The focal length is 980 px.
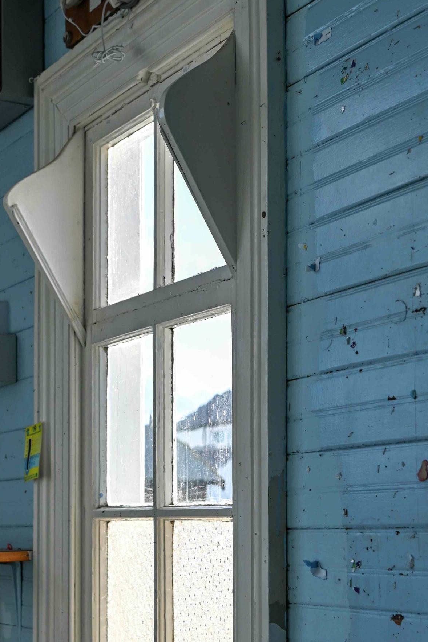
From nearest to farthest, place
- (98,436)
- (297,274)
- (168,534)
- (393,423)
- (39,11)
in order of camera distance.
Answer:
(393,423) → (297,274) → (168,534) → (98,436) → (39,11)

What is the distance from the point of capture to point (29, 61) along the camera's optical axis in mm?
2914

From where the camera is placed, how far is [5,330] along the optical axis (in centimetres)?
303

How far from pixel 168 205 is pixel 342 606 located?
1.04 m

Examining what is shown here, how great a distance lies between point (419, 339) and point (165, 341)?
85 centimetres

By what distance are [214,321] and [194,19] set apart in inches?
25.4

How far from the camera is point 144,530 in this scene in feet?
7.46

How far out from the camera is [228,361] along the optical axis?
197cm

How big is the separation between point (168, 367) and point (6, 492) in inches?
39.2

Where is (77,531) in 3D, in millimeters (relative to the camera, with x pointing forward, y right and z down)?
(2501, -349, 540)

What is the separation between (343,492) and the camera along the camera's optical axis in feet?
5.20

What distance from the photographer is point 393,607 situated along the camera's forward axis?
4.80ft

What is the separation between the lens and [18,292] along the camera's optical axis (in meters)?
2.98

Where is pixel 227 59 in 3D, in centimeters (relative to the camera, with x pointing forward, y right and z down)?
(195, 3, -51)

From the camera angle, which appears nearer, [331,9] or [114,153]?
[331,9]

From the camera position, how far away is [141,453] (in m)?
2.31

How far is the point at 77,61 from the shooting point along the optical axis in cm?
261

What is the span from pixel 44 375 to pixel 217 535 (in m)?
0.90

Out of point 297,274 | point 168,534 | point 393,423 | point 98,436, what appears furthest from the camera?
point 98,436

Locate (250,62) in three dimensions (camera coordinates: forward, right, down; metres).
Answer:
(1.89, 0.07, -0.49)

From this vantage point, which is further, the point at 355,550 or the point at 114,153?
the point at 114,153

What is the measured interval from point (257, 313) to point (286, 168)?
0.27 meters

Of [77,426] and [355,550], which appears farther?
[77,426]
